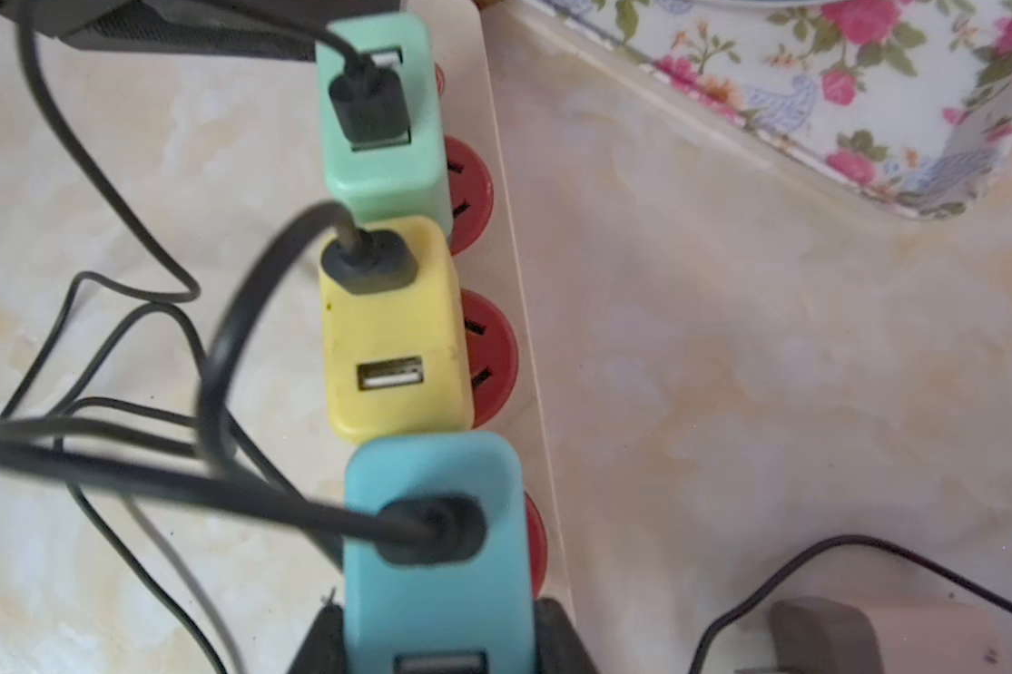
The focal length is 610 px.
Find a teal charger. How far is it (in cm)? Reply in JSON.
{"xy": [437, 625], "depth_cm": 8.3}
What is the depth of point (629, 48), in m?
0.221
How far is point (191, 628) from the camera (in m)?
0.175
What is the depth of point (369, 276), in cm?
11.2
